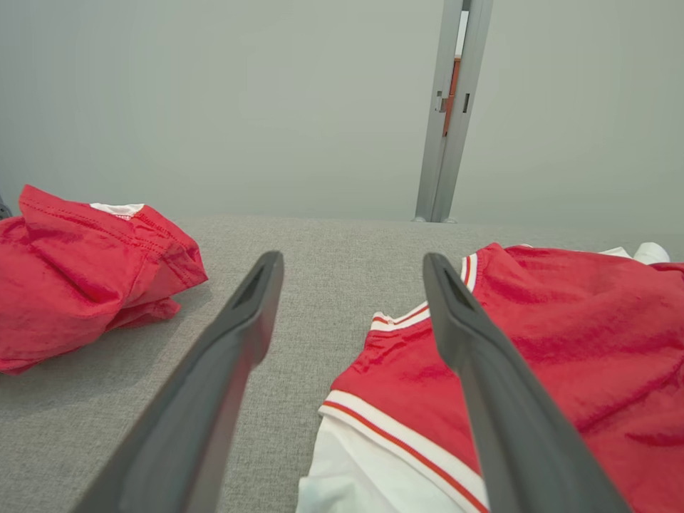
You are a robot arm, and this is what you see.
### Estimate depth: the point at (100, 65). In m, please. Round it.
0.62 m.

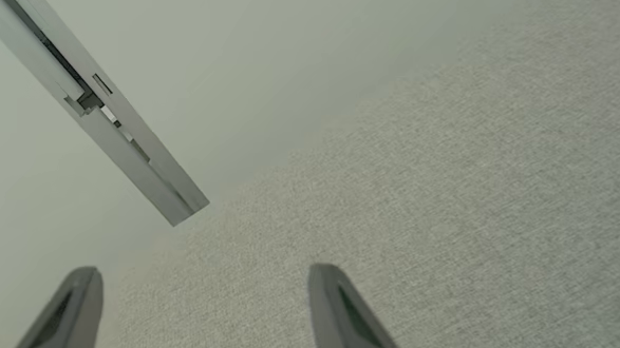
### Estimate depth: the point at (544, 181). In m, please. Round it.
0.29 m.

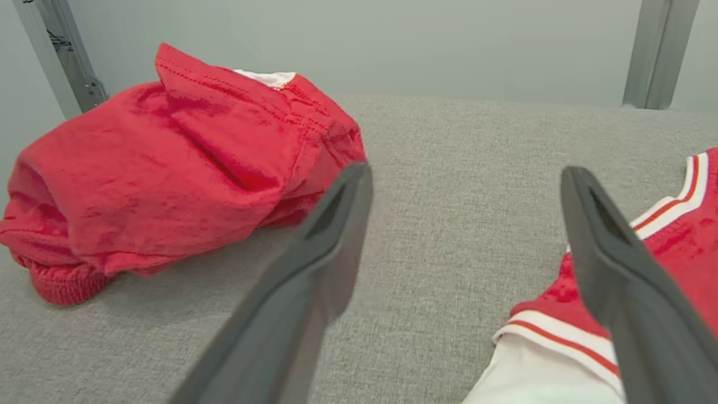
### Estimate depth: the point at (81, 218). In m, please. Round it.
0.24 m.

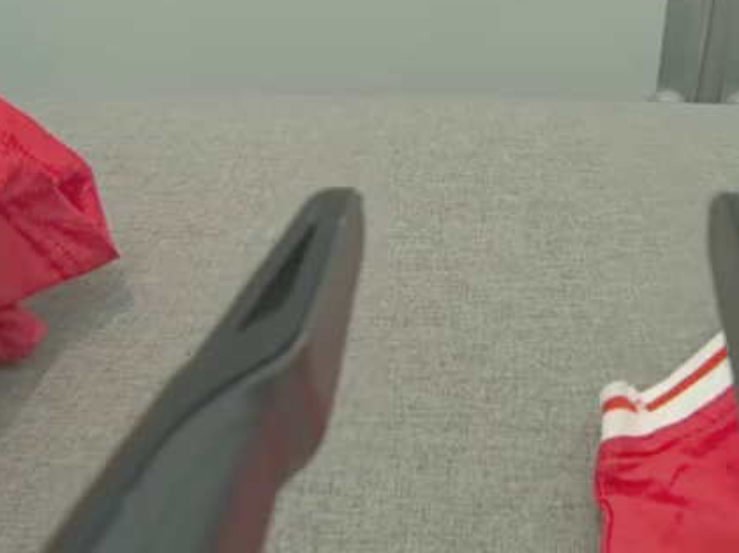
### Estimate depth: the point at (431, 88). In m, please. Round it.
0.75 m.

